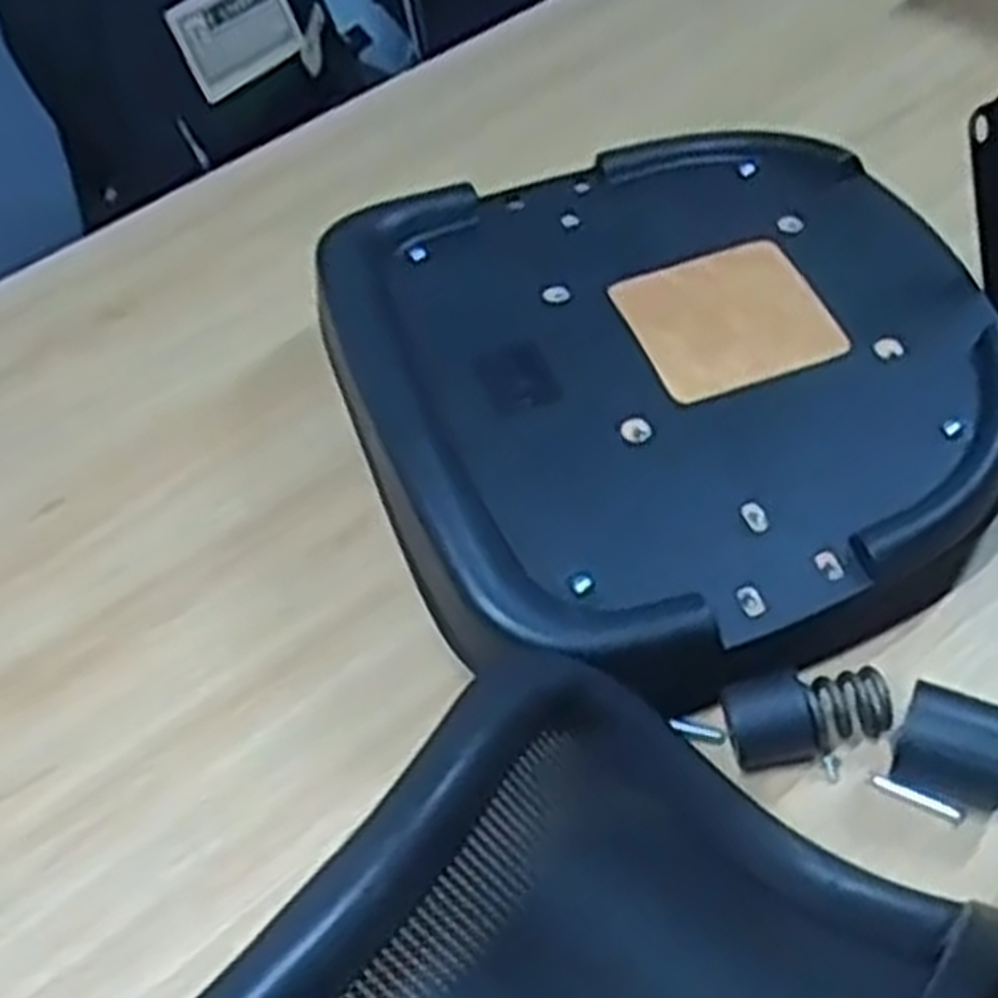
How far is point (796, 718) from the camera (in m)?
0.679
